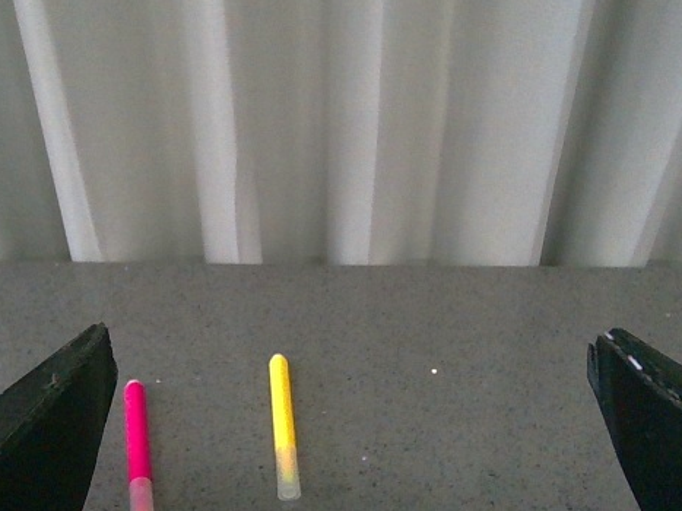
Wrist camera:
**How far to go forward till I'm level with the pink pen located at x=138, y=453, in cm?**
Roughly 20.1 cm.

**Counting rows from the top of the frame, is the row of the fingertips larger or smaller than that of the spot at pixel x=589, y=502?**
The row number is smaller for the fingertips.

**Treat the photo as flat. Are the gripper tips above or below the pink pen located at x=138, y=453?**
The gripper tips appear above the pink pen located at x=138, y=453 in the photo.

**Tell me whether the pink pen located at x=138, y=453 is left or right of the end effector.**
My answer: left.

